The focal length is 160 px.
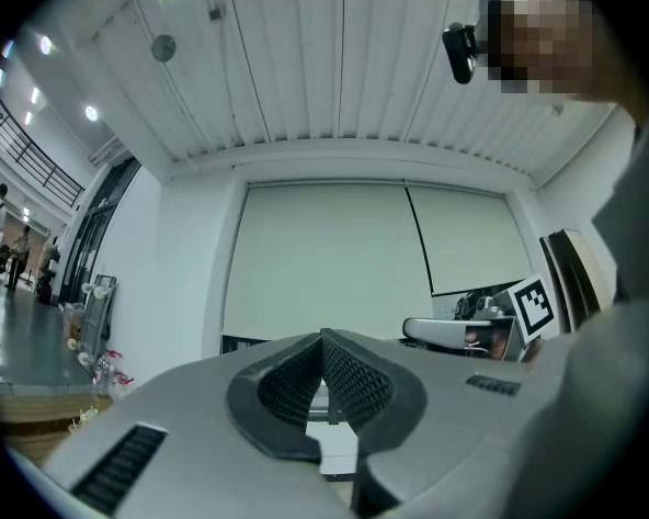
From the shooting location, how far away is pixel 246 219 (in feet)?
4.812

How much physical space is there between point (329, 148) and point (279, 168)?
537 millimetres

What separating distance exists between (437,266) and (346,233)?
856 mm

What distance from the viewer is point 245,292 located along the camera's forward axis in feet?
4.082

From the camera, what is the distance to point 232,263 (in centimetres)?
132.5

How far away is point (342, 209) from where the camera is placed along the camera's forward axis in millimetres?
1488

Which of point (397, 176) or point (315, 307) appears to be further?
point (397, 176)

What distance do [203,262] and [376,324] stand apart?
1397 mm

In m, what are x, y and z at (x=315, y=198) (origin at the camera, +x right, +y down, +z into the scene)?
(-0.088, -0.597, 1.534)

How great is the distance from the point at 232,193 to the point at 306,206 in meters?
0.707

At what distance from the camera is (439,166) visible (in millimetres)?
1429

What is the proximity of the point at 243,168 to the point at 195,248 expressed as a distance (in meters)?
0.941

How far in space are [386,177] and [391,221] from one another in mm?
520

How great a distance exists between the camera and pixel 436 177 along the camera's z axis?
5.020 feet

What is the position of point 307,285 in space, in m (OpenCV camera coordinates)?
(-0.130, 0.204, 1.260)

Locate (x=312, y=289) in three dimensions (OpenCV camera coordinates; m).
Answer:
(-0.087, 0.228, 1.251)

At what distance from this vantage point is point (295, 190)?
5.162ft

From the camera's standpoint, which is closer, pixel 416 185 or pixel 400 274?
pixel 400 274

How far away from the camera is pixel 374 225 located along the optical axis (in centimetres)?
142.5

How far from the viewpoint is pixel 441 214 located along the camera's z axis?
1466mm

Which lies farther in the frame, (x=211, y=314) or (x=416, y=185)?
(x=416, y=185)
